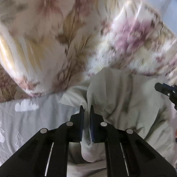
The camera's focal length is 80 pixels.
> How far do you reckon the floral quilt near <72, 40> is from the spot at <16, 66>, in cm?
Roughly 13.3cm in a straight line.
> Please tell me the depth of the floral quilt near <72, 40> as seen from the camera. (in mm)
Close to 169mm.
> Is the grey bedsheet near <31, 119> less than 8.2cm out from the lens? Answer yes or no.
no
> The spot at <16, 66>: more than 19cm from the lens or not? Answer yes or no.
no
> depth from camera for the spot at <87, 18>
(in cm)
14.4cm from the camera.
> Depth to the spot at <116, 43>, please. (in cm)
It's roughly 19.5cm from the lens.
